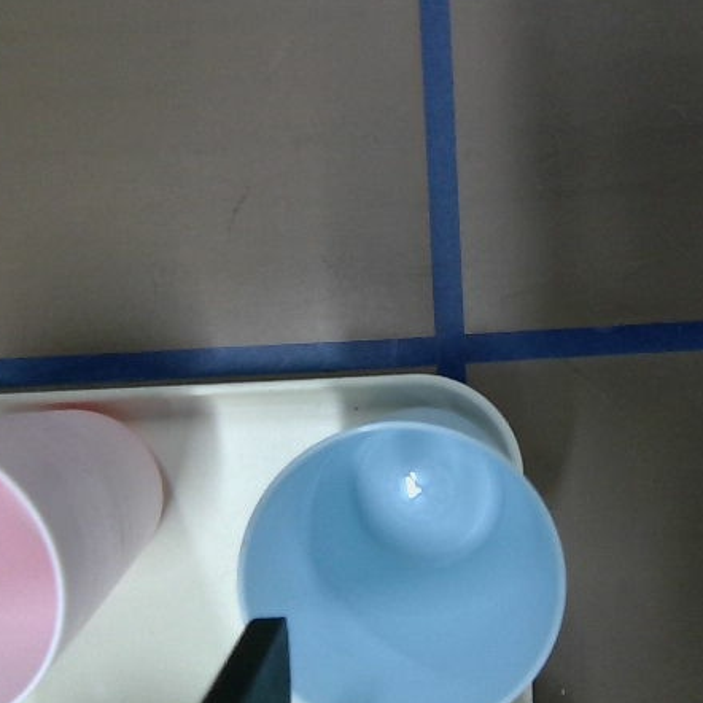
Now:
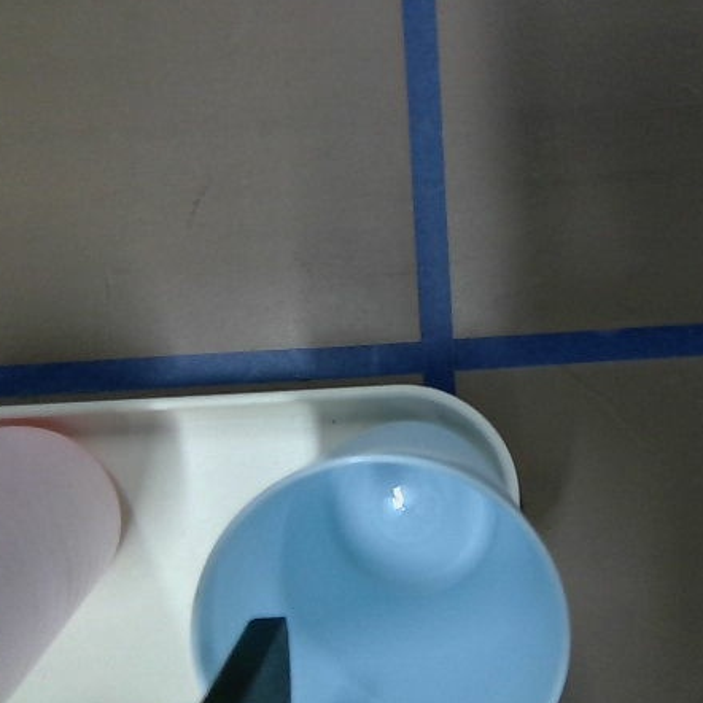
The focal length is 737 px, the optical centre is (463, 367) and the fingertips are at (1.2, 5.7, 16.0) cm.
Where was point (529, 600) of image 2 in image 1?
[531, 568]
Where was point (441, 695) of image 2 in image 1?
[451, 652]
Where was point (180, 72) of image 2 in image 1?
[222, 94]
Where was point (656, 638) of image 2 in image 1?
[651, 612]
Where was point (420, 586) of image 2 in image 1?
[434, 558]
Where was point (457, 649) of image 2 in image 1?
[466, 613]
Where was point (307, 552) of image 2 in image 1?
[332, 526]
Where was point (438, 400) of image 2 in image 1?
[450, 388]
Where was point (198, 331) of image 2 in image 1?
[235, 326]
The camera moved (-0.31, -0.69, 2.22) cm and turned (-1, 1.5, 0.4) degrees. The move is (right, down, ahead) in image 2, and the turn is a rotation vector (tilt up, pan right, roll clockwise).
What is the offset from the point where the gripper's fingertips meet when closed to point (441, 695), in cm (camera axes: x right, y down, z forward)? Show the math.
In image 1: (451, 652)
Lens distortion: small
Without the rotation = (451, 652) rotated by (1, -1.5, -0.4) degrees = (434, 638)
Parallax in y = 638 - 695 = -57 px
Pixels from centre = 638 - 367 = 271 px
Depth = (focal length · move down - pixels from centre · move ahead) / parallax = (737 · (-0.69) - 271 · 2.22) / (-57) = (-508.53 - 601.62) / (-57) = -1110.15 / (-57) = 19.5 cm
Right of the camera = (x - centre x) · depth / focal length = (441 - 463) · 19.5 / 737 = -0.6 cm
Down from the camera = (y - centre y) · depth / focal length = (695 - 367) · 19.5 / 737 = 8.7 cm
From the fingertips = (right, down, depth) - fingertips = (-0.6, 8.7, 19.5) - (1.2, 5.7, 16.0) = (-1.8, 3.0, 3.5) cm
If I closed now, would that point be between the fingertips? no
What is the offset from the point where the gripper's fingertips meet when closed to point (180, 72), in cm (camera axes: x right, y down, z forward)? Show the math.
In image 1: (222, 94)
Lens distortion: small
Without the rotation = (222, 94) rotated by (1, -1.5, -0.4) degrees = (197, 79)
Parallax in x = 197 - 180 = 17 px
Pixels from centre = 197 - 463 = -266 px
Depth = (focal length · move right - pixels from centre · move ahead) / parallax = (737 · (-0.31) - (-266) · 2.22) / 17 = (-228.47 - (-590.52)) / 17 = 362.05 / 17 = 21.3 cm
Right of the camera = (x - centre x) · depth / focal length = (180 - 463) · 21.3 / 737 = -8.2 cm
Down from the camera = (y - centre y) · depth / focal length = (72 - 367) · 21.3 / 737 = -8.5 cm
From the fingertips = (right, down, depth) - fingertips = (-8.2, -8.5, 21.3) - (1.2, 5.7, 16.0) = (-9.4, -14.2, 5.3) cm
If I closed now, would that point be between the fingertips? no
